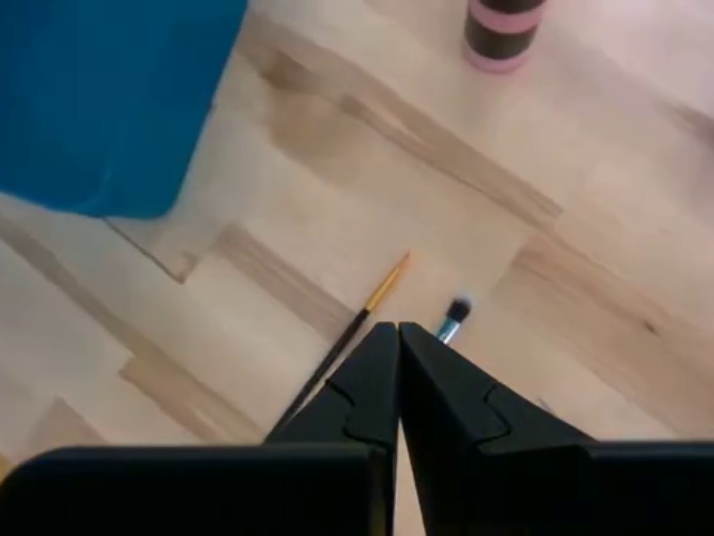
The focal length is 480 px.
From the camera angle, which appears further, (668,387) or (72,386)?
(72,386)

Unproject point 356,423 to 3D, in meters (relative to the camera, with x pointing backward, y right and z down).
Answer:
(-0.063, 0.000, 0.020)

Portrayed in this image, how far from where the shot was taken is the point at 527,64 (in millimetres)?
240

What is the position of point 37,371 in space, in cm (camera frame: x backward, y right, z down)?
(-26.2, -17.3, 5.6)

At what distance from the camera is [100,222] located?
264 millimetres

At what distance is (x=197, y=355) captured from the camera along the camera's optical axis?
0.25 m

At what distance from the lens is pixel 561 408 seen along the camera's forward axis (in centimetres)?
22.3

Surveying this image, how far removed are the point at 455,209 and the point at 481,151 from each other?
0.03m

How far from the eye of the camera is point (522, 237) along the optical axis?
0.765ft

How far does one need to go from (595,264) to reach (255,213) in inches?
6.69

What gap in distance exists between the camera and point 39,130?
273 mm

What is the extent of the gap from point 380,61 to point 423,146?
5.1 cm

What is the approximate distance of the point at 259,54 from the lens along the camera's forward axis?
26.0cm

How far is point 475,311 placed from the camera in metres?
0.23

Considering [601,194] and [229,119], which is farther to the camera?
[229,119]

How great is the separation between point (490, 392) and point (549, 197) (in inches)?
7.28

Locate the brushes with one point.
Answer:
(357, 323)
